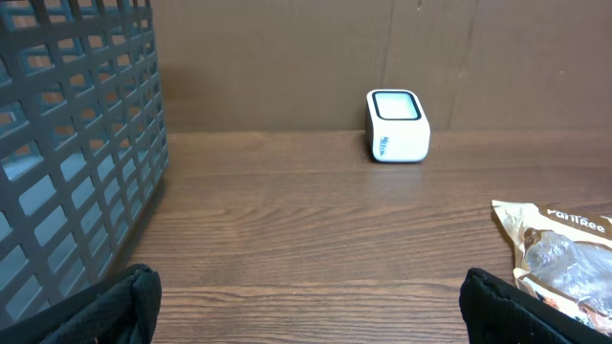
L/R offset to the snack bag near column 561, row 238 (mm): 245 right
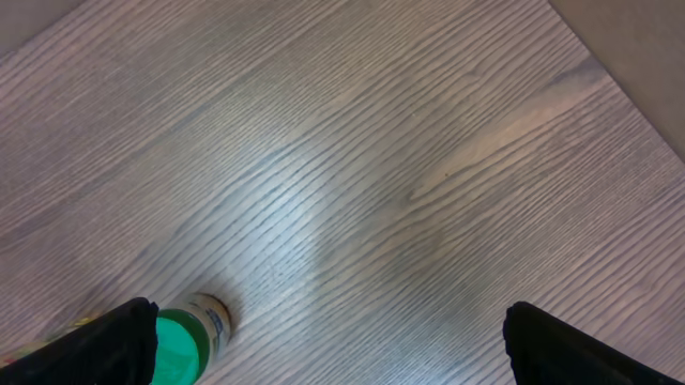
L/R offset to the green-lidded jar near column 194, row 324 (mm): 116 left
